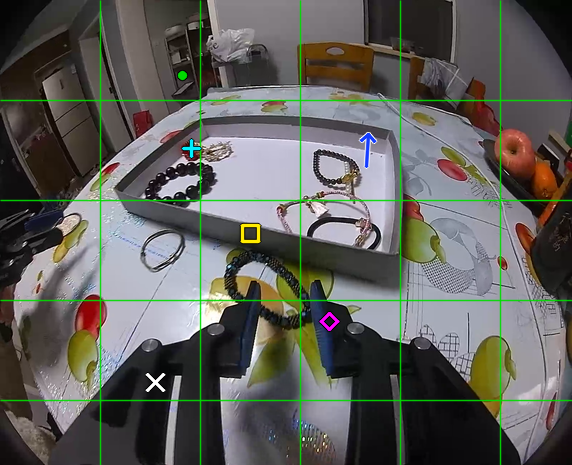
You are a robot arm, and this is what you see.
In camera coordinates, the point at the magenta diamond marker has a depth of 3.3 inches.
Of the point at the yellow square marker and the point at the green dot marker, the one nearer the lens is the point at the yellow square marker.
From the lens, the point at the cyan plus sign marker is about 11.3 inches away.
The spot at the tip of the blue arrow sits 9.5 inches from the camera.
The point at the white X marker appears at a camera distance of 2.0 inches.
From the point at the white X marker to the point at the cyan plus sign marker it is 12.1 inches.
